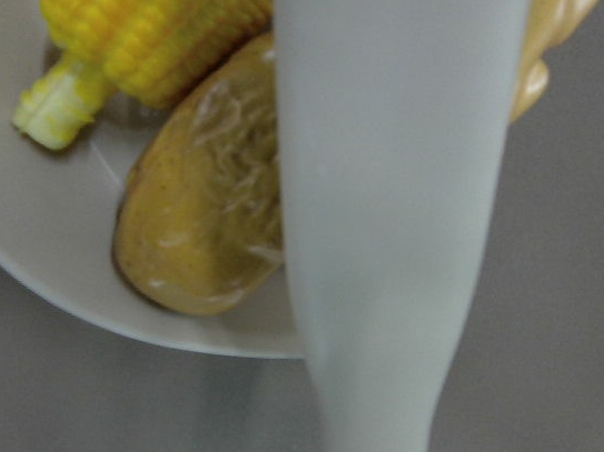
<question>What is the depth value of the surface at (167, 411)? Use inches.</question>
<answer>9.1 inches</answer>
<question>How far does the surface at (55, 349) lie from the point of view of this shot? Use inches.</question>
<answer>8.8 inches</answer>
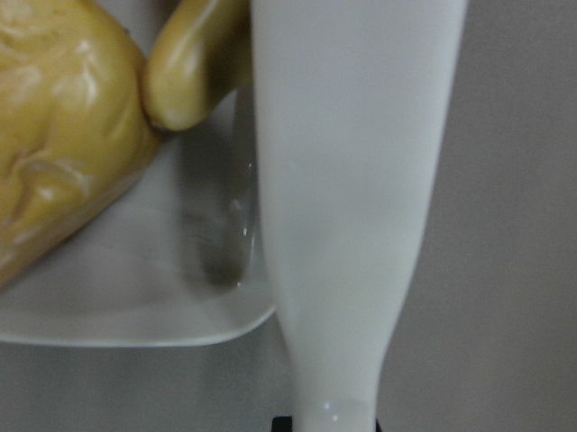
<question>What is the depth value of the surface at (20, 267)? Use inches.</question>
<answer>5.1 inches</answer>
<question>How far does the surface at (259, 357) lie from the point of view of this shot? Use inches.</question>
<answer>7.5 inches</answer>
